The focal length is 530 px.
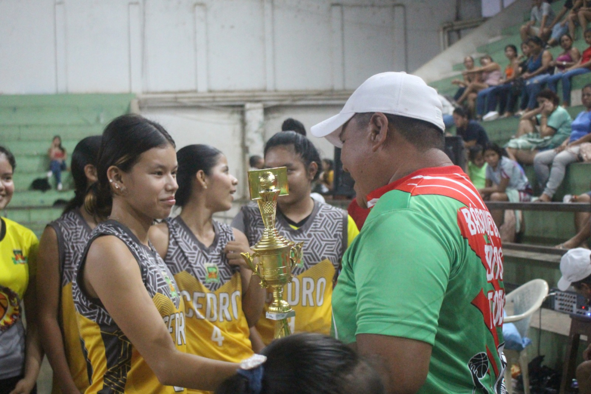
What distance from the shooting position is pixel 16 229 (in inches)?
84.4

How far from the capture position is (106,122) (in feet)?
40.3

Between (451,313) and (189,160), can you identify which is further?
(189,160)

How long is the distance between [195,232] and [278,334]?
2.26ft

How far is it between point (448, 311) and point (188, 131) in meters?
12.0

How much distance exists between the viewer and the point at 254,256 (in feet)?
5.54

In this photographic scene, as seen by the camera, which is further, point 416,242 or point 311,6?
point 311,6

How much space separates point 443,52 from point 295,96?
3.53 meters

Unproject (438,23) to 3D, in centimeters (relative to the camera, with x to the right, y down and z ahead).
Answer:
(354, -430, 1324)

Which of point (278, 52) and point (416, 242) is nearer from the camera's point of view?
point (416, 242)

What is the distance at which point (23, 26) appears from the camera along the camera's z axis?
11961mm

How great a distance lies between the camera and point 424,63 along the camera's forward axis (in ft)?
43.3

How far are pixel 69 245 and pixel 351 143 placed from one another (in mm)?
1352

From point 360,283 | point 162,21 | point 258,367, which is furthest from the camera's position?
point 162,21

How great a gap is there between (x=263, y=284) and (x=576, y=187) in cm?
557

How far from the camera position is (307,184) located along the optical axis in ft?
8.14

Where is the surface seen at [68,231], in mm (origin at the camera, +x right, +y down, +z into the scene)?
(-893, 134, 2098)

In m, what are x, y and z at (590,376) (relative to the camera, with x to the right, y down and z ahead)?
(1.66, 1.01, 3.01)

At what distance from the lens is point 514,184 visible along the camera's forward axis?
6.51 meters

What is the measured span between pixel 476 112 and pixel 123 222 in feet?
29.0

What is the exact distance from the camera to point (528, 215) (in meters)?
6.19

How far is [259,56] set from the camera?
504 inches

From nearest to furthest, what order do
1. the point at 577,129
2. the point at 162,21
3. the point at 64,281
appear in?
the point at 64,281 → the point at 577,129 → the point at 162,21
